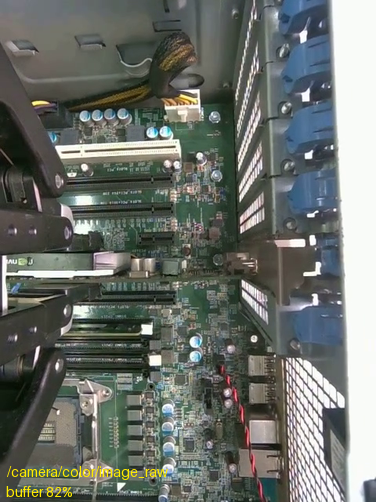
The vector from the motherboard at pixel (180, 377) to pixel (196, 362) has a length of 1.6 cm.
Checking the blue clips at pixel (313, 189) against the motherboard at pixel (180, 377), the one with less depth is the blue clips.
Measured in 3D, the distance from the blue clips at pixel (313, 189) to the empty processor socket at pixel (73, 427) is 22.3 cm.
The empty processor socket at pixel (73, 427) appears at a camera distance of 21.7 cm.
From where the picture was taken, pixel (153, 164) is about 21.8 cm away.
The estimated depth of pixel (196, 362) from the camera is 21.5 cm.
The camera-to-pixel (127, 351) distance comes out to 21.5 cm.
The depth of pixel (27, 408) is 8.5 cm.
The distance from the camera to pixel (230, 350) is 20.7 cm.
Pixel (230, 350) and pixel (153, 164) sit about 13.9 cm from each other.
